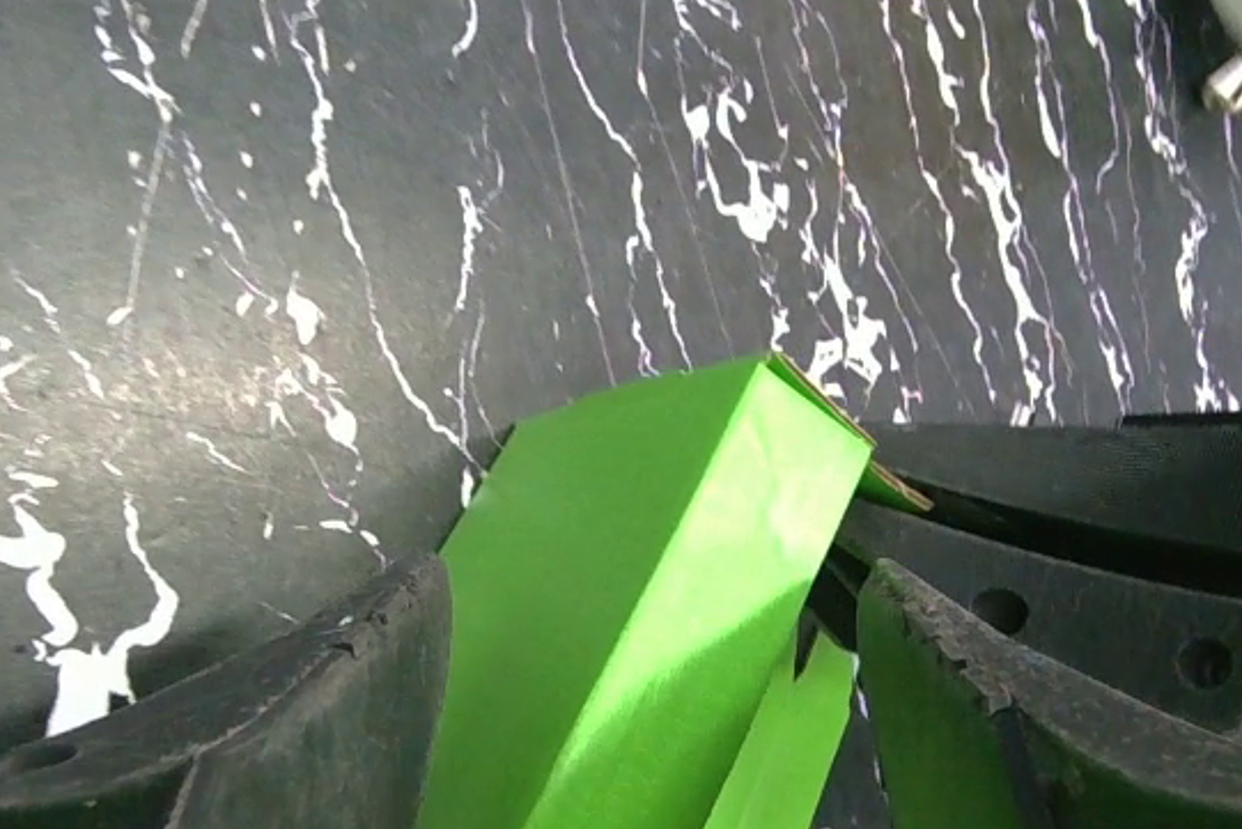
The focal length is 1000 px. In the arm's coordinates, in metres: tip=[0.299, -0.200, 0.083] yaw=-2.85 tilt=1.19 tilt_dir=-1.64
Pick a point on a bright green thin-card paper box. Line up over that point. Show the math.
Bright green thin-card paper box: at (632, 735)
Where the gripper would land: (632, 571)
Offset right in the image ~ -0.009 m
Offset up in the image ~ -0.022 m
Image right, in the arm's axes = (cos(yaw), sin(yaw)) = (cos(-2.85), sin(-2.85)) = (-0.958, -0.287)
Image up, in the arm's axes = (-sin(yaw), cos(yaw)) = (0.287, -0.958)
Move = offset right * image right + offset up * image up = -0.009 * (-0.958, -0.287) + (-0.022) * (0.287, -0.958) = (0.002, 0.024) m
Target = tip + move = (0.299, -0.200) + (0.002, 0.024) = (0.301, -0.176) m
Length of the move = sqrt(0.002**2 + 0.024**2) = 0.024 m
Lined up to begin with (within 0.02 m)? 0.024 >= 0.02, so no
